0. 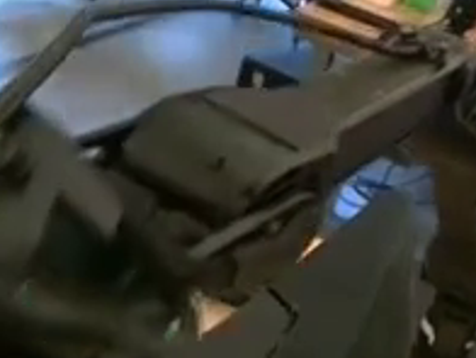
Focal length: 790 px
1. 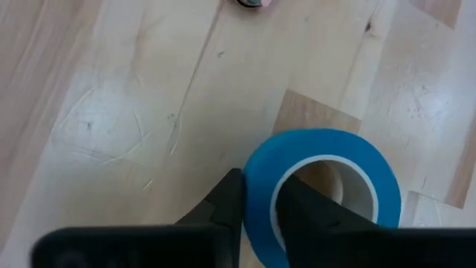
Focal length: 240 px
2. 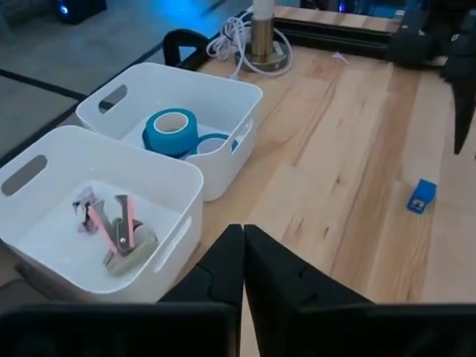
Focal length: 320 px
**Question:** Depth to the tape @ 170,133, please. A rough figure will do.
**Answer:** It's roughly 37 centimeters from the lens.

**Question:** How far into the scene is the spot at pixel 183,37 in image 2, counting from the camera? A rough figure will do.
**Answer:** It's 60 centimeters away.

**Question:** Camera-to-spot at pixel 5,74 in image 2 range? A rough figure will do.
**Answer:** Estimated at 238 centimeters.

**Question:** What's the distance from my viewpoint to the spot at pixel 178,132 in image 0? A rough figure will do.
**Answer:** It's about 31 centimeters away.

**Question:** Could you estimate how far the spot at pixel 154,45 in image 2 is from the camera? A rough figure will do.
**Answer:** Somewhere near 260 centimeters.

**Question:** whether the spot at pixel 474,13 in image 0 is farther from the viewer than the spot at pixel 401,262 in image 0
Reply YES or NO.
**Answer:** YES.

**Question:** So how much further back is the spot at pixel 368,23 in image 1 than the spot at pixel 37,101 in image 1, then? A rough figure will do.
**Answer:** 3 centimeters farther.

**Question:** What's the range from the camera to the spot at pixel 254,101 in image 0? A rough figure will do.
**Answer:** 35 centimeters or so.

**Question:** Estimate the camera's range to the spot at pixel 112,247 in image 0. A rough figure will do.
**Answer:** That's 27 centimeters.

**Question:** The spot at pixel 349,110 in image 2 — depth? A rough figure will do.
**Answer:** Maybe 49 centimeters.

